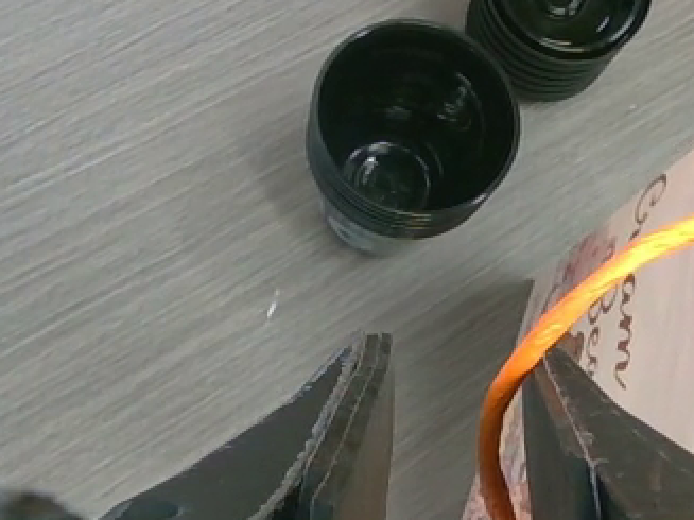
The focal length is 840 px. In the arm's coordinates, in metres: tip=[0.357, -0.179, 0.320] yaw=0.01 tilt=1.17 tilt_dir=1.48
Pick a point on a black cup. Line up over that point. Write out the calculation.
Black cup: at (412, 130)
Where the gripper would land: (321, 444)
Gap right in the image ≈ 0.034 m
Gap up in the image ≈ 0.152 m
Image right, in the arm's axes = (cos(yaw), sin(yaw)) = (cos(0.01), sin(0.01)) = (1.000, 0.010)
Image up, in the arm's axes = (-sin(yaw), cos(yaw)) = (-0.010, 1.000)
Move = gap right × image right + gap up × image up = 0.034 × (1.000, 0.010) + 0.152 × (-0.010, 1.000) = (0.032, 0.152) m
Goal = tip + move = (0.357, -0.179) + (0.032, 0.152) = (0.389, -0.027) m
Distance to move = √(0.032² + 0.152²) = 0.155 m
Lined up before moving (within 0.02 m)? 0.155 ≥ 0.02, so no
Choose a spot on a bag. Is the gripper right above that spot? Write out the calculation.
Bag: at (675, 353)
Where the gripper would land: (321, 444)
Gap right in the image ≈ 0.071 m
Gap up in the image ≈ 0.010 m
Image right, in the arm's axes = (cos(yaw), sin(yaw)) = (cos(0.01), sin(0.01)) = (1.000, 0.010)
Image up, in the arm's axes = (-sin(yaw), cos(yaw)) = (-0.010, 1.000)
Move = gap right × image right + gap up × image up = 0.071 × (1.000, 0.010) + 0.010 × (-0.010, 1.000) = (0.071, 0.011) m
Goal = tip + move = (0.357, -0.179) + (0.071, 0.011) = (0.428, -0.168) m
Distance to move = √(0.071² + 0.011²) = 0.072 m
Lined up (within 0.02 m)? 0.072 ≥ 0.02, so no
